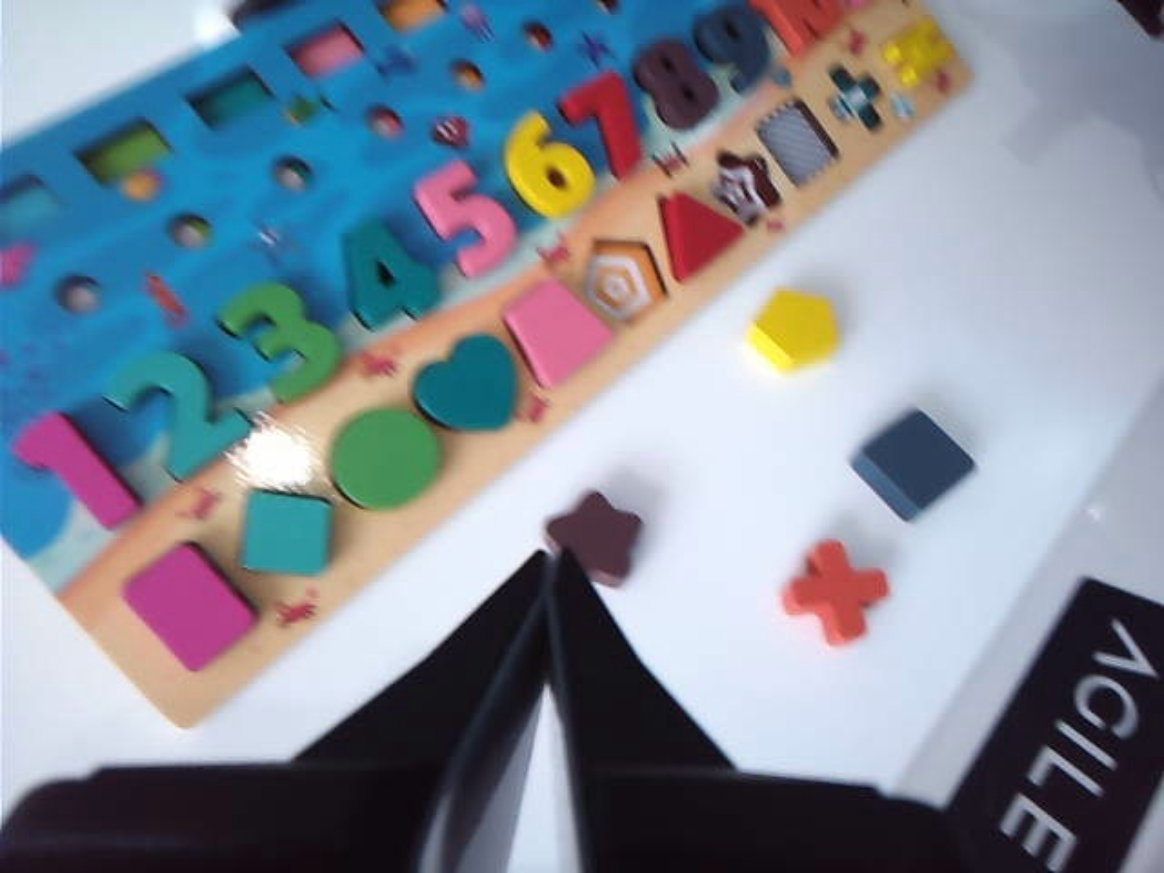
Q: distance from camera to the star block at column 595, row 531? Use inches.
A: Around 11.3 inches.
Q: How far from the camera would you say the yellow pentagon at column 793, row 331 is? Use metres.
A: Around 0.324 metres.
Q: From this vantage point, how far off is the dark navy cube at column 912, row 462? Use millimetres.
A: Around 303 millimetres.
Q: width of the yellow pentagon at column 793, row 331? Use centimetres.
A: Around 3.2 centimetres.
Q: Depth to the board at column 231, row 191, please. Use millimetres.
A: Around 290 millimetres.
